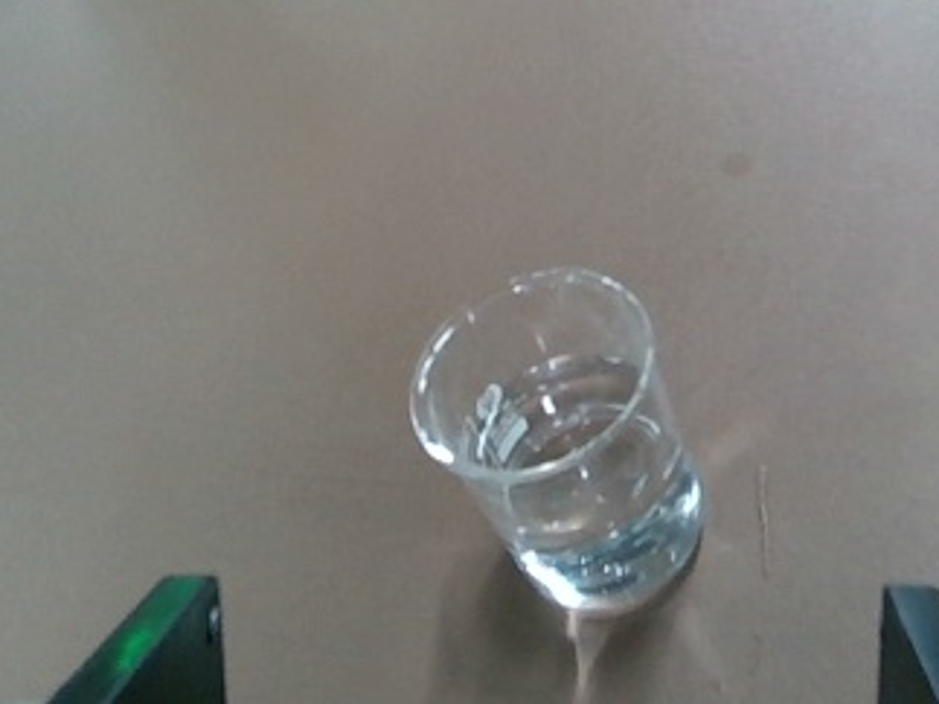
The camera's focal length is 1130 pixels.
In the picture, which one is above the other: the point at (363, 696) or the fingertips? the fingertips
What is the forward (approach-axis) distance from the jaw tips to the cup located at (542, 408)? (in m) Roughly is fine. 0.08 metres
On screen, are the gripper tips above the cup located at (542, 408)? no
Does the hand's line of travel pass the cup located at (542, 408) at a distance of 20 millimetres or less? yes
